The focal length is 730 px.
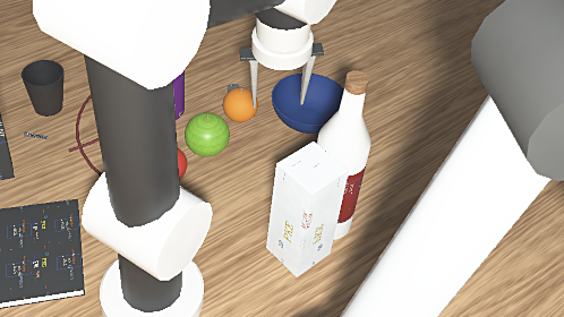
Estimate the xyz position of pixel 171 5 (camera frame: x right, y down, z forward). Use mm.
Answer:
(-96, -133, 628)

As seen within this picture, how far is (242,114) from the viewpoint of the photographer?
50.39 inches

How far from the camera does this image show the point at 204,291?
107.0 centimetres

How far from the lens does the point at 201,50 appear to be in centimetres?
144.6

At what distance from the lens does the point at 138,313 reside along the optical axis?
3.271 feet

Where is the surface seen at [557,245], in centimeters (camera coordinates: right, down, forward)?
(44.3, 13.8, 118.8)

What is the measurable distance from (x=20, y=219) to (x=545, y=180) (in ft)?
2.685

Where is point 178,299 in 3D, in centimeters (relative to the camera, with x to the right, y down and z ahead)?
(-14.2, 19.3, 101.7)

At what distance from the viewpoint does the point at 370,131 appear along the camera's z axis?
1.329 metres

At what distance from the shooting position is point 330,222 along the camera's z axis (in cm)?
106.1

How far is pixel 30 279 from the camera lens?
1.041 metres

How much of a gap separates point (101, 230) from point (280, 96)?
531mm

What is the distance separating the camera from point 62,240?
109.0 cm

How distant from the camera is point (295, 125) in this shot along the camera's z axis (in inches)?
49.64
